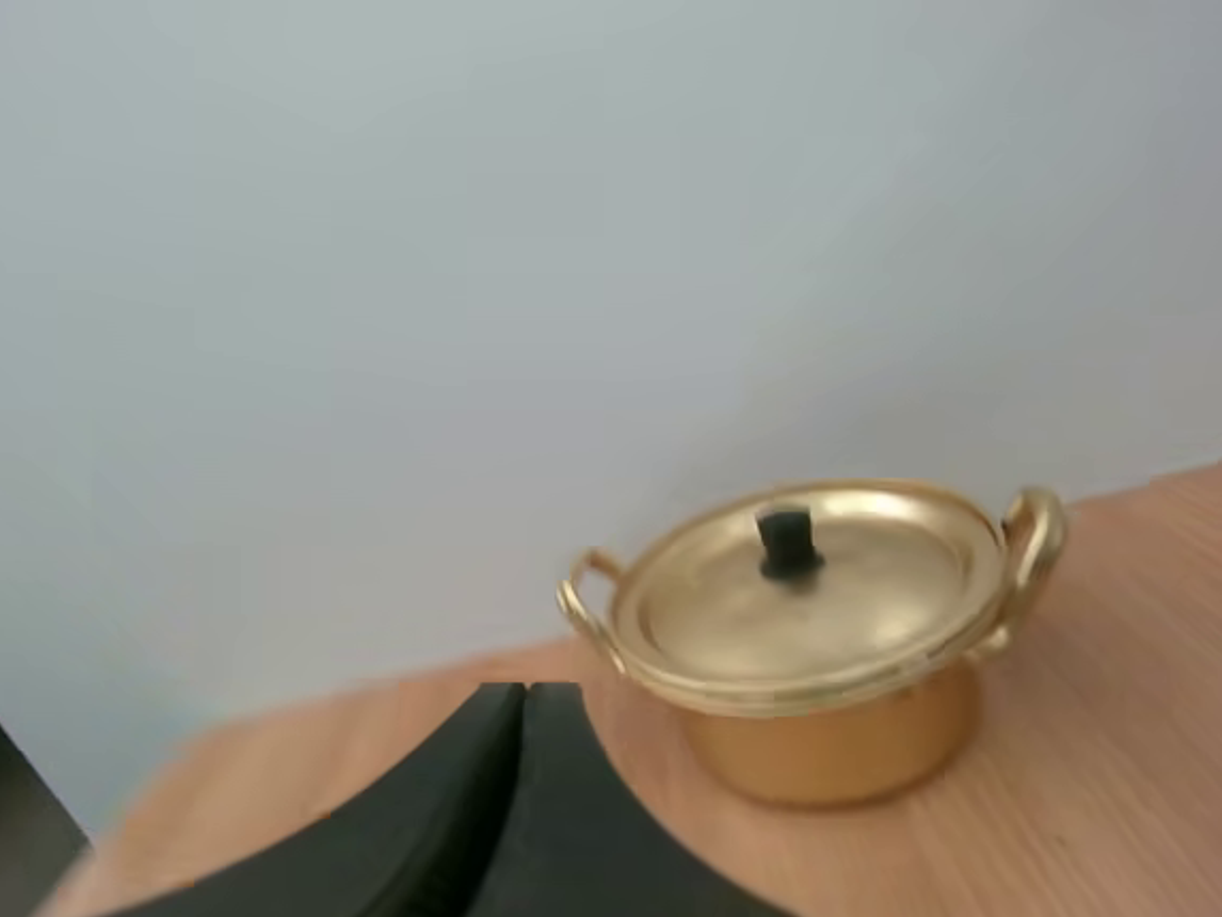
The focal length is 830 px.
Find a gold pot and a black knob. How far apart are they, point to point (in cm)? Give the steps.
Gold pot: pixel (813, 619), depth ≈ 31.8 cm
Black knob: pixel (785, 527), depth ≈ 33.8 cm
Offset in the image plane ≈ 3.5 cm
Depth offset = 33.8 − 31.8 = 2.0 cm
Distance = √(offset in the image plane² + depth offset²) = √(3.5² + 2.0²) = 4.0 cm
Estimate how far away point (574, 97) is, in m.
0.408
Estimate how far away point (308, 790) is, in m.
0.436
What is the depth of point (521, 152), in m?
0.418
